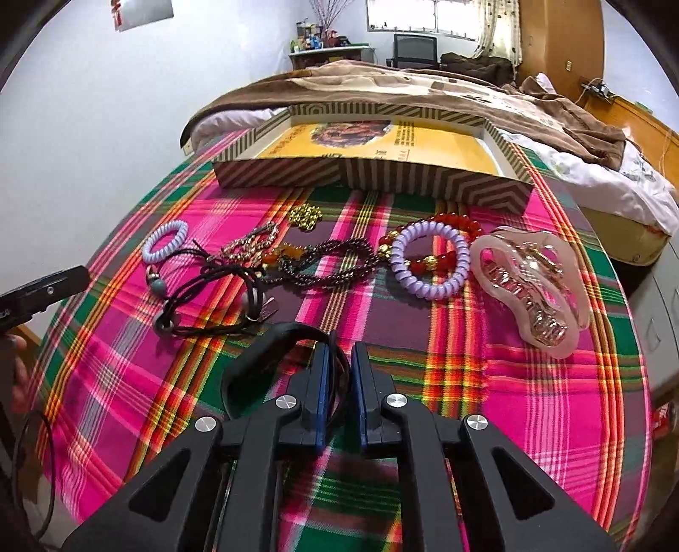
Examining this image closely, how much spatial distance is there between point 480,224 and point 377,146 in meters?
0.17

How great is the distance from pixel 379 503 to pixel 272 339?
0.298 ft

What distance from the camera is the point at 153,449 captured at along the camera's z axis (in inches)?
3.87

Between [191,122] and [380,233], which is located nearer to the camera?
[380,233]

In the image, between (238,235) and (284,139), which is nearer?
(238,235)

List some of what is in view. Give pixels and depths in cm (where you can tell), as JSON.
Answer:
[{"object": "worktop", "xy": [531, 404], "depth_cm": 10.0}, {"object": "bed", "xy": [425, 85], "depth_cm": 86.9}, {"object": "dark bead bracelet", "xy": [335, 263]}, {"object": "clear pink hair clip", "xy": [533, 291]}, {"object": "pale blue spiral hair tie", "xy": [164, 241]}, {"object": "shallow striped box", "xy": [374, 174], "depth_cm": 21.0}]

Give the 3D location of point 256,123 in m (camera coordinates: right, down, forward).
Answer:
(-0.236, -0.471, 0.632)

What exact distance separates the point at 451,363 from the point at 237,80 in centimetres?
215.5

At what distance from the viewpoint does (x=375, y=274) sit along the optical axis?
0.543ft

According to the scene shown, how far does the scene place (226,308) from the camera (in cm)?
15.9

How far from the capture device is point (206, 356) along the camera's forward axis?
137mm

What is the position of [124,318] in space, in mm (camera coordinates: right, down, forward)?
(-174, 27, 160)

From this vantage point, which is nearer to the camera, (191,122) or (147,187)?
(191,122)

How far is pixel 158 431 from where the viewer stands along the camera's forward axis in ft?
0.35

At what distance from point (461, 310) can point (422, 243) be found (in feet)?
0.20

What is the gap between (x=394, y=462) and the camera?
9.6cm

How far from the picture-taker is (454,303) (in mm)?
146

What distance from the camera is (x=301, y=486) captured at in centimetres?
9.2
